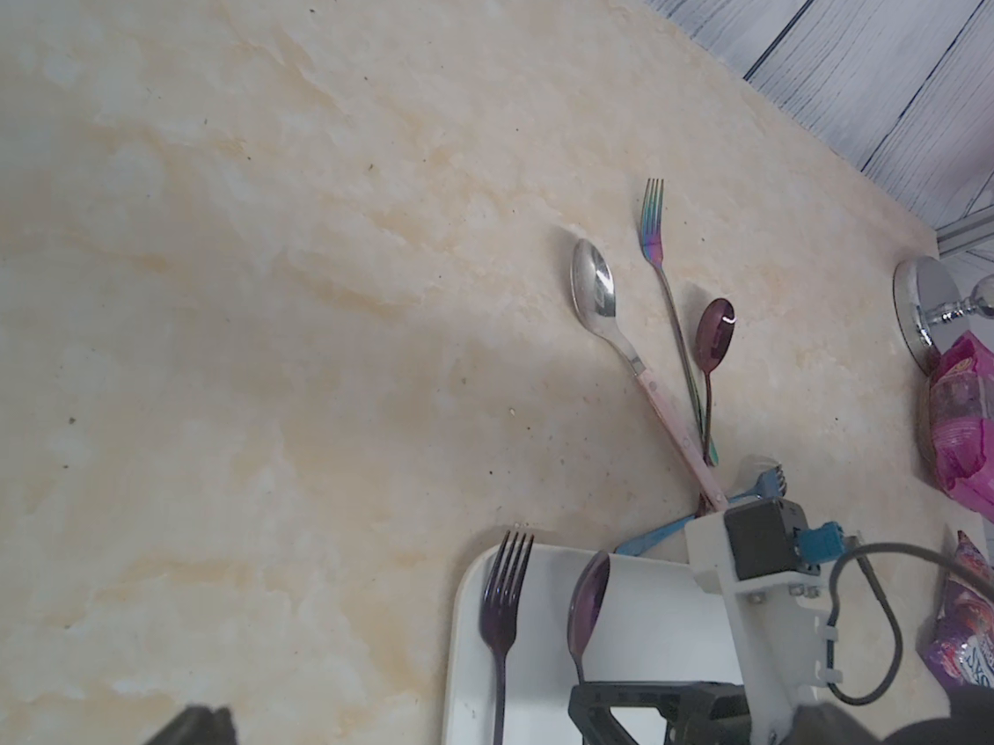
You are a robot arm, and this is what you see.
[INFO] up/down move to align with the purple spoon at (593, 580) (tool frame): 16.3 centimetres down
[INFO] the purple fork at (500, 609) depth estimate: 30.9 centimetres
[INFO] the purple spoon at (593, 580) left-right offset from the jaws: 6.3 centimetres right
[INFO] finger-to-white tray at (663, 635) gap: 31.7 centimetres
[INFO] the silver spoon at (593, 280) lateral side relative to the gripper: right
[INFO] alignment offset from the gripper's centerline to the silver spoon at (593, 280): 7.6 centimetres right, 4.3 centimetres down
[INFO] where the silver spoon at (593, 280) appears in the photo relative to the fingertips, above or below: above
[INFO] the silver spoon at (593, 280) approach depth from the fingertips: 32.0 centimetres
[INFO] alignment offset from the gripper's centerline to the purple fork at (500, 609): 1.0 centimetres right, 15.7 centimetres down
